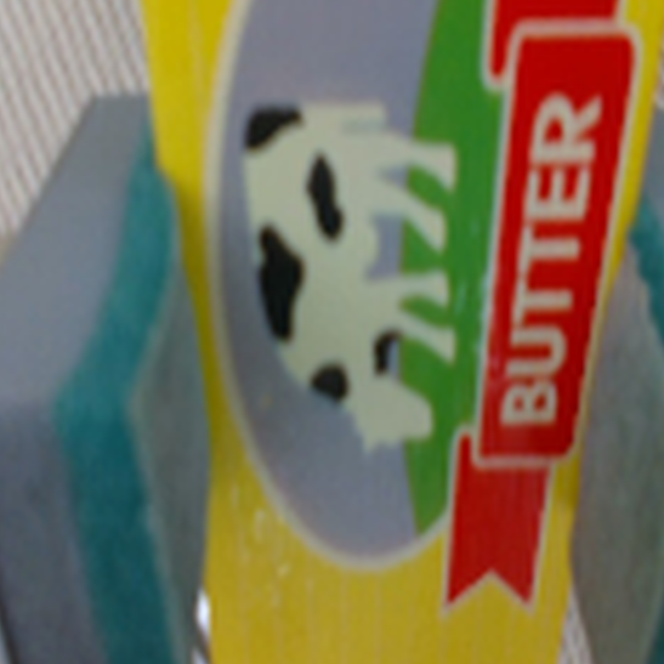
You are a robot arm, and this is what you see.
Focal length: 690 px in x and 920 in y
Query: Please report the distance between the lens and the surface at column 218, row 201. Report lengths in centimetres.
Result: 6.6 cm.
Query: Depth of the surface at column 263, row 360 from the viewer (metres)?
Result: 0.072 m.
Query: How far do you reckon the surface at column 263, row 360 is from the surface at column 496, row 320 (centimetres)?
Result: 2.4 cm.
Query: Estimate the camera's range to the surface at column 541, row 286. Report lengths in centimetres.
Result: 6.8 cm.
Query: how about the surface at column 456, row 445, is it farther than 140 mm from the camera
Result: No.
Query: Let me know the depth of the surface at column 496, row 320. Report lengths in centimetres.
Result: 6.9 cm.
